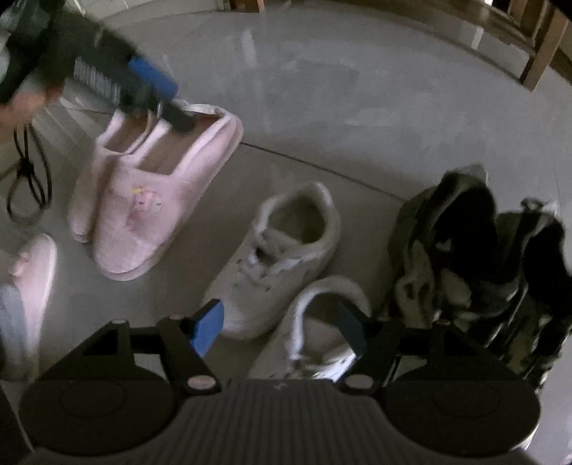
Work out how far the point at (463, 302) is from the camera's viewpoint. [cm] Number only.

14.9

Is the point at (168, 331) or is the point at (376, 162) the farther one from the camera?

point at (376, 162)

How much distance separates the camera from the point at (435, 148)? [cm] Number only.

30.8

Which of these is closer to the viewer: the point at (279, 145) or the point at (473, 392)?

point at (473, 392)

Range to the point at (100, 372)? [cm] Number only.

5.2

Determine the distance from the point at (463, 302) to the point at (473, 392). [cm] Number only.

12.8

